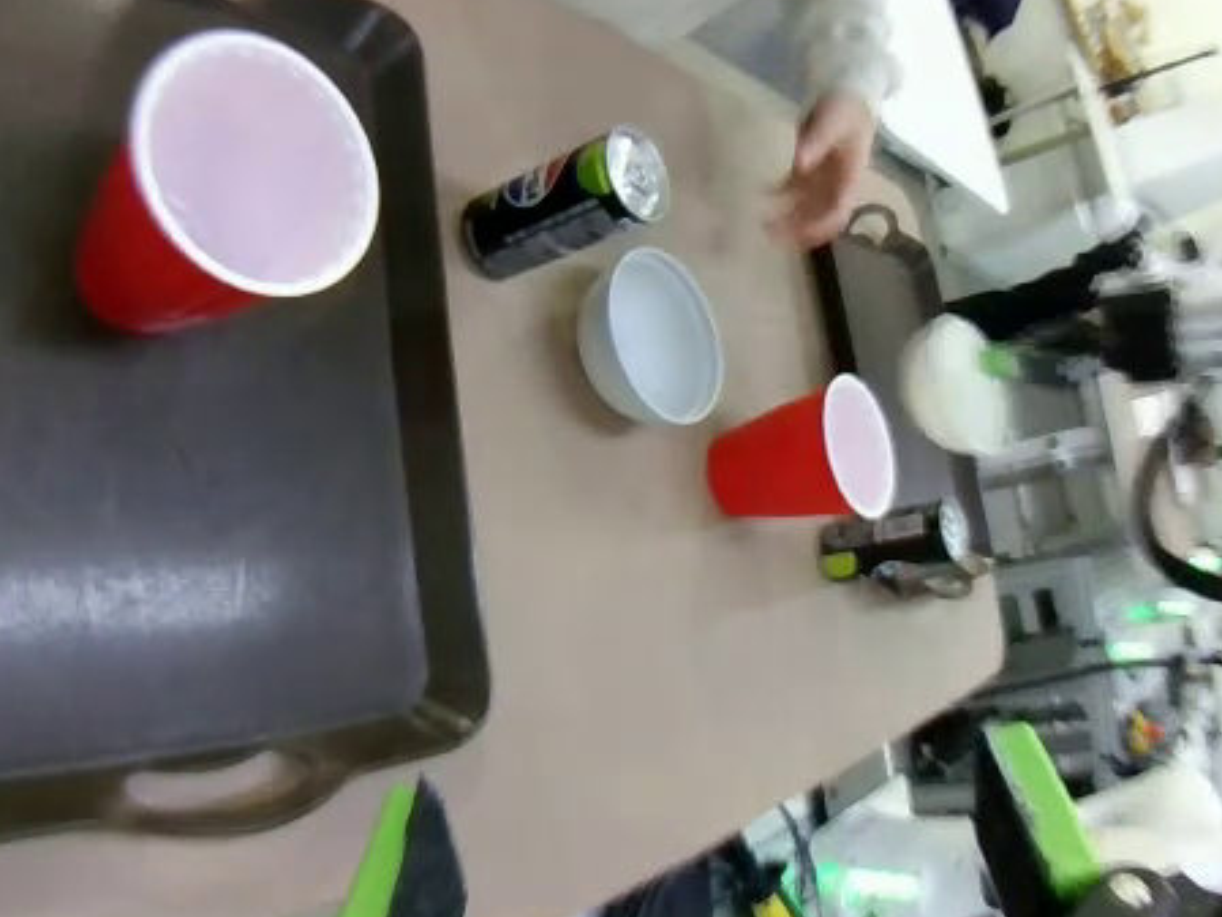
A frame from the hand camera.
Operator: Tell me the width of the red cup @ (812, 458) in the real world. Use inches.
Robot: About 3.1 in
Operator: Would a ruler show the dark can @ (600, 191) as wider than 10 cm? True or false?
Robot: False
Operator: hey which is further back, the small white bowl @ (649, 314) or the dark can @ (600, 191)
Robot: The small white bowl
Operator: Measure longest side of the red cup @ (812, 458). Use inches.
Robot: About 5.0 in
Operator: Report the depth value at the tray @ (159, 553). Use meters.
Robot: About 0.356 m
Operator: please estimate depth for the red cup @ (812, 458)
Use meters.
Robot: About 0.625 m
